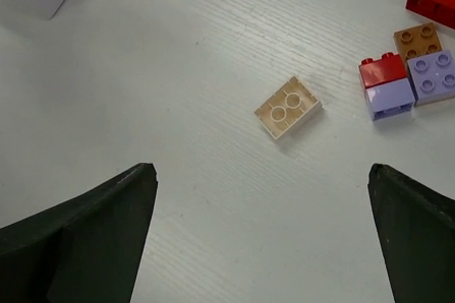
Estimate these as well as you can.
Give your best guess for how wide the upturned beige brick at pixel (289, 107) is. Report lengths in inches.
Maybe 1.3 in.

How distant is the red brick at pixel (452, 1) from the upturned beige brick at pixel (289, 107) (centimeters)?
That's roughly 14.5 cm.

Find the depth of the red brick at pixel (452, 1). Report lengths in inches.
Its depth is about 11.6 in.

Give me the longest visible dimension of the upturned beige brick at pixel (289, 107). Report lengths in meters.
Maybe 0.048 m.

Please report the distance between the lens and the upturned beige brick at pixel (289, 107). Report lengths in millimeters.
Maybe 320 mm.

